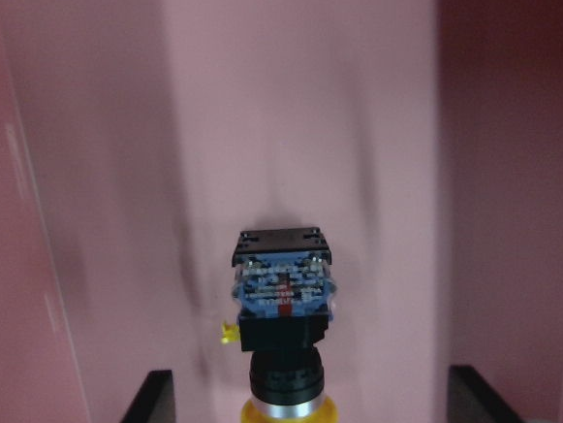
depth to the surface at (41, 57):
15.8 centimetres
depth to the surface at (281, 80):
16.7 centimetres
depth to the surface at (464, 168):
17.7 centimetres
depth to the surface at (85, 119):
16.5 centimetres
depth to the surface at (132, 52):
16.1 centimetres
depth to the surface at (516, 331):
19.7 centimetres
